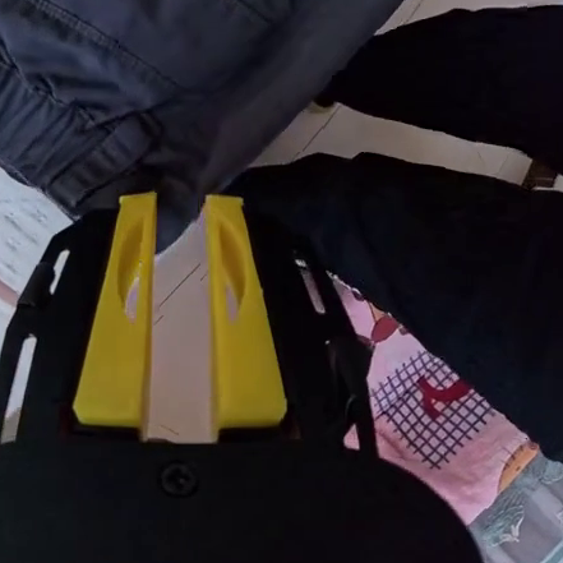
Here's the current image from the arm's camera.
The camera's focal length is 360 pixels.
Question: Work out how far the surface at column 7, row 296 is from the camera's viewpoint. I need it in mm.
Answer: 184 mm

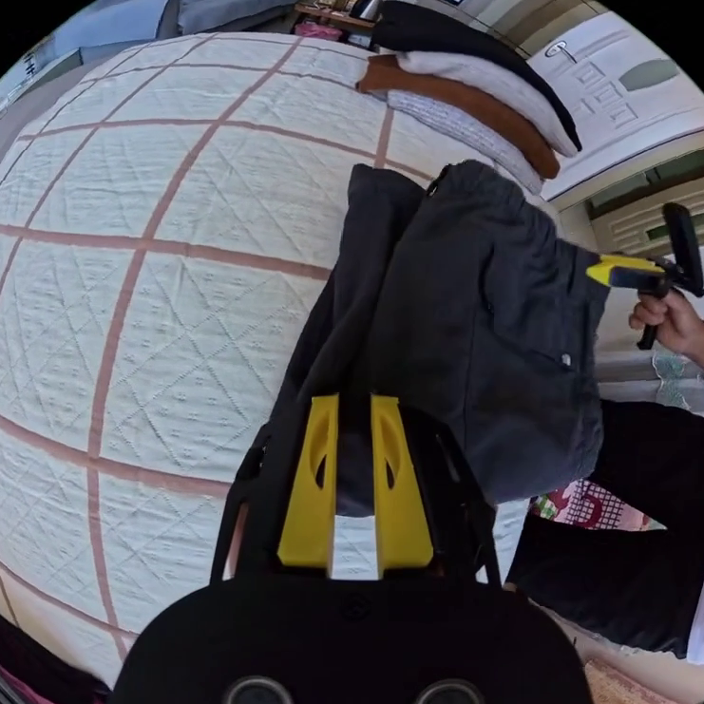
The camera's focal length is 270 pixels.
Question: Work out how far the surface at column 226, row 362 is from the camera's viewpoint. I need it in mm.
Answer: 161 mm

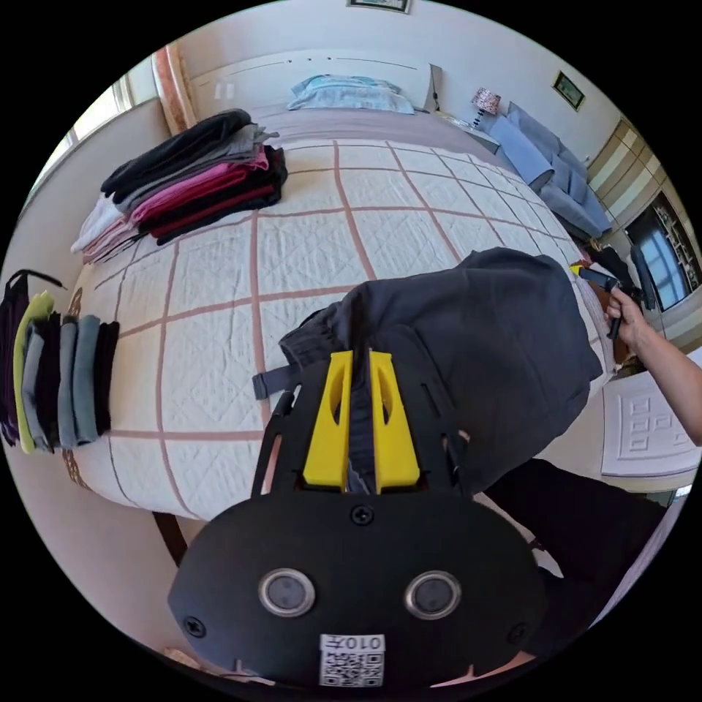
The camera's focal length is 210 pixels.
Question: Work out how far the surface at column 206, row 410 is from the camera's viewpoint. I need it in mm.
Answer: 205 mm

